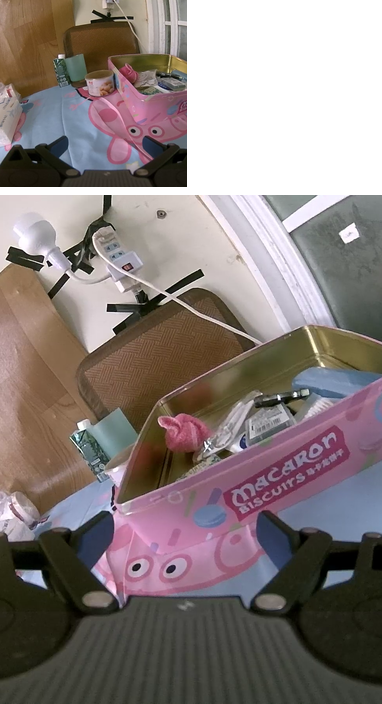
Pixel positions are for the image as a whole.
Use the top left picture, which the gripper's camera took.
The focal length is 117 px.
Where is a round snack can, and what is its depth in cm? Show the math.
Position in the image: (100, 83)
Edge pixels: (87, 86), (113, 80)
Span in pixels = √((113 − 87)² + (86 − 80)²) = 27 px
True span ≈ 7.5 cm
Distance from the camera = focal length × true span / span in pixels = 117 × 7.5 / 27 = 32.5 cm
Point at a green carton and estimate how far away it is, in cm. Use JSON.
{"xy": [61, 71], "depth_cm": 42.1}
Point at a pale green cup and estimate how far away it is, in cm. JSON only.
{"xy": [76, 67], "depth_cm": 42.7}
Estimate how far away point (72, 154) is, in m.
0.18
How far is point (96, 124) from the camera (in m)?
0.23
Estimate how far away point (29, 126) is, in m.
0.25
